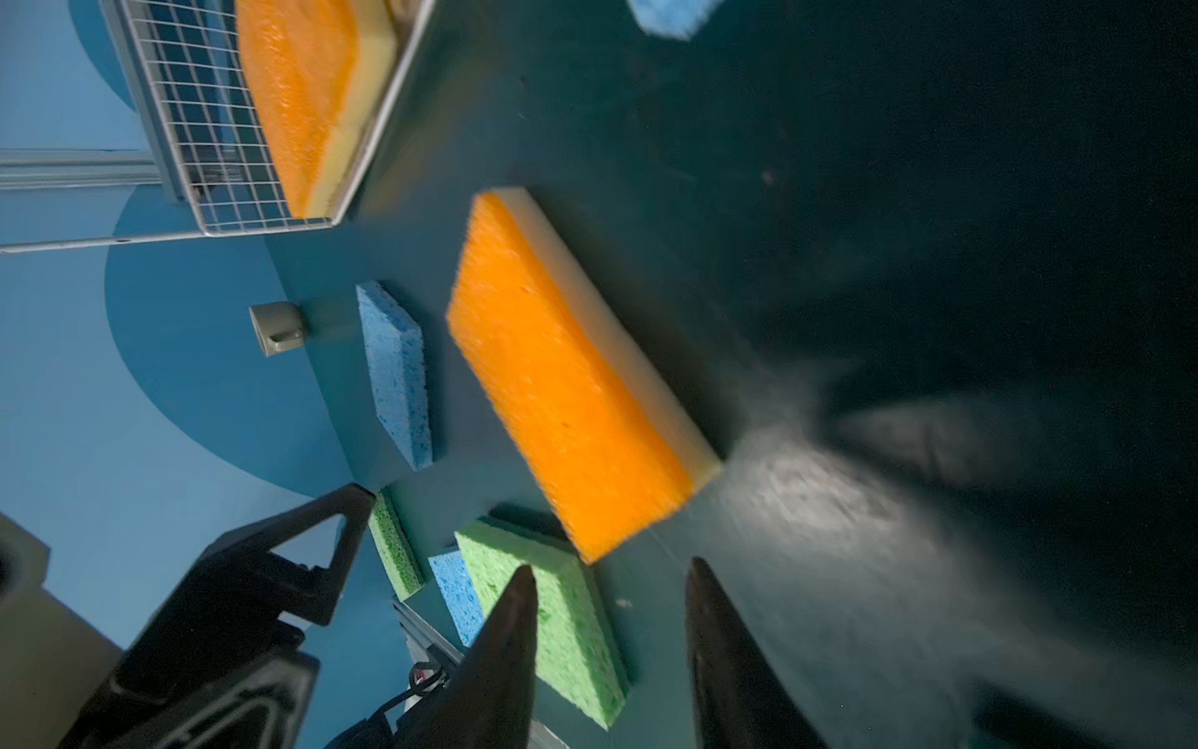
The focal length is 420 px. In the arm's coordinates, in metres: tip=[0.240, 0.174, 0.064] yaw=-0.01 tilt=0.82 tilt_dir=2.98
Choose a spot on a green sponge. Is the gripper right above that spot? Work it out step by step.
Green sponge: pixel (580, 666)
Where the gripper would land: (685, 506)
Error right in the picture ~ -0.049 m
Error up in the picture ~ -0.116 m
Picture right, in the arm's axes = (cos(yaw), sin(yaw)) = (cos(-0.01), sin(-0.01)) = (1.000, -0.010)
Picture up, in the arm's axes = (-sin(yaw), cos(yaw)) = (0.010, 1.000)
Move = error right * picture right + error up * picture up = -0.049 * (1.000, -0.010) + (-0.116) * (0.010, 1.000) = (-0.050, -0.116) m
New position = tip + move = (0.240, 0.174) + (-0.050, -0.116) = (0.190, 0.058) m
Distance to move = sqrt((-0.050)**2 + (-0.116)**2) = 0.126 m
Lined up (within 0.02 m)? 0.126 >= 0.02, so no
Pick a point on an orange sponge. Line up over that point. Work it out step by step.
Orange sponge: pixel (613, 445)
Where the gripper would land: (685, 506)
Error right in the picture ~ -0.024 m
Error up in the picture ~ 0.009 m
Picture right, in the arm's axes = (cos(yaw), sin(yaw)) = (cos(-0.01), sin(-0.01)) = (1.000, -0.010)
Picture up, in the arm's axes = (-sin(yaw), cos(yaw)) = (0.010, 1.000)
Move = error right * picture right + error up * picture up = -0.024 * (1.000, -0.010) + 0.009 * (0.010, 1.000) = (-0.024, 0.009) m
New position = tip + move = (0.240, 0.174) + (-0.024, 0.009) = (0.216, 0.183) m
Distance to move = sqrt((-0.024)**2 + 0.009**2) = 0.026 m
Already lined up (within 0.02 m)? 0.026 >= 0.02, so no
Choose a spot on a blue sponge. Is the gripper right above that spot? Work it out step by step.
Blue sponge: pixel (393, 336)
Where the gripper would land: (685, 506)
Error right in the picture ~ -0.233 m
Error up in the picture ~ -0.015 m (measured parallel to the ground, though from here the point appears above the landing spot)
Picture right, in the arm's axes = (cos(yaw), sin(yaw)) = (cos(-0.01), sin(-0.01)) = (1.000, -0.010)
Picture up, in the arm's axes = (-sin(yaw), cos(yaw)) = (0.010, 1.000)
Move = error right * picture right + error up * picture up = -0.233 * (1.000, -0.010) + (-0.015) * (0.010, 1.000) = (-0.233, -0.013) m
New position = tip + move = (0.240, 0.174) + (-0.233, -0.013) = (0.007, 0.161) m
Distance to move = sqrt((-0.233)**2 + (-0.013)**2) = 0.233 m
Lined up (within 0.02 m)? 0.233 >= 0.02, so no
